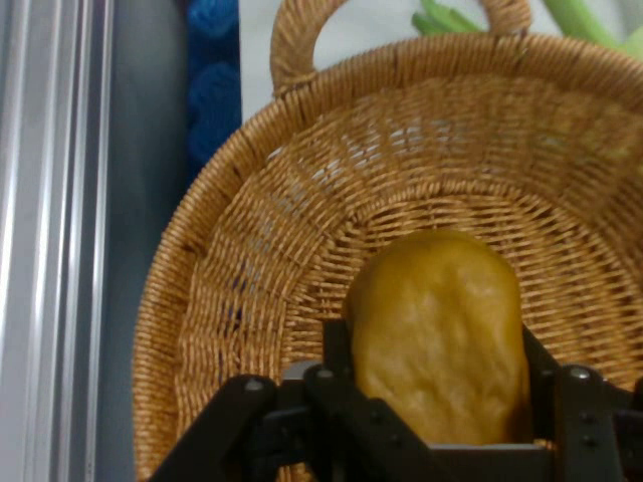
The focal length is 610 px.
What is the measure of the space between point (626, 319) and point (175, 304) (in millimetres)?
209

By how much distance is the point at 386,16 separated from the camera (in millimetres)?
364

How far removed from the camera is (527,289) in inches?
11.80

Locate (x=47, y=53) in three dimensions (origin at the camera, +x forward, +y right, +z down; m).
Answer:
(0.405, -0.181, -0.124)

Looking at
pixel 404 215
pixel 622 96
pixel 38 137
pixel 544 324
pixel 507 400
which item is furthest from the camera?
pixel 38 137

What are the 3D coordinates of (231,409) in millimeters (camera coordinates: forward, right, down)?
(121, -18, 34)

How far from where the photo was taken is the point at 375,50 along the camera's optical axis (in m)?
0.28

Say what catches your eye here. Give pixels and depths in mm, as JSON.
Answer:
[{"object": "lumpy yellow-brown potato", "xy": [439, 335], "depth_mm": 150}]

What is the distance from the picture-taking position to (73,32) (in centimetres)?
41.2

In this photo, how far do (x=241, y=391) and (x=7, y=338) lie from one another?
28.5 centimetres

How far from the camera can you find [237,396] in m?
0.13

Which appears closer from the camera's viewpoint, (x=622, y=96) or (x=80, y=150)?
(x=622, y=96)

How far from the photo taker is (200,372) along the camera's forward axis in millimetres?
283

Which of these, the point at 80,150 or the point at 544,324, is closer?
the point at 544,324

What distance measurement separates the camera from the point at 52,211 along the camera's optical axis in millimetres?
379

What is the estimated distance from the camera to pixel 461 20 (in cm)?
35.3

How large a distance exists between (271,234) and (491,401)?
0.18 metres

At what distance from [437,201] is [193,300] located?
134 millimetres
